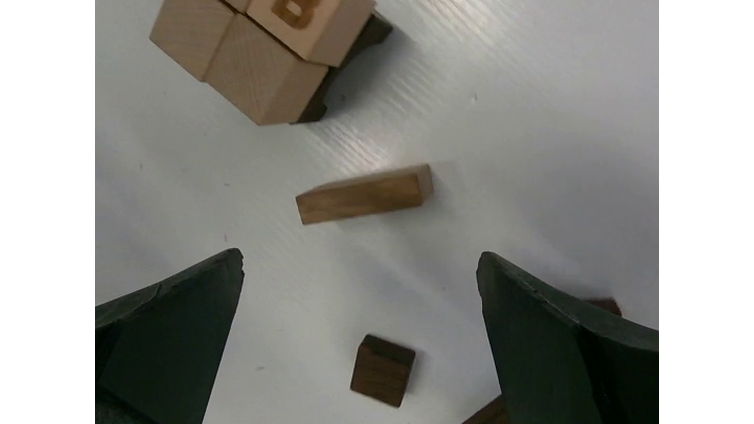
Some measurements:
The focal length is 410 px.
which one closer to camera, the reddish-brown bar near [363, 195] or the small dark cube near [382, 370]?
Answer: the reddish-brown bar
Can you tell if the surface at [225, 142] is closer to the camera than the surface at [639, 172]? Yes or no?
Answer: no
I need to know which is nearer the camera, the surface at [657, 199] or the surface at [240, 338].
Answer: the surface at [657, 199]
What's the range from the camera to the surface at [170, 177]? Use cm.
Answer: 25.0 cm
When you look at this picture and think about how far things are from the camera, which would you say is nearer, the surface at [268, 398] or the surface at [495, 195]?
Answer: the surface at [495, 195]
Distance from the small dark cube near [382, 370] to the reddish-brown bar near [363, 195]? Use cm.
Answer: 10.0 cm
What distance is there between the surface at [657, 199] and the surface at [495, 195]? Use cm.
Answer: 6.6 cm
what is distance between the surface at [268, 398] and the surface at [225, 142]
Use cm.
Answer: 16.7 cm
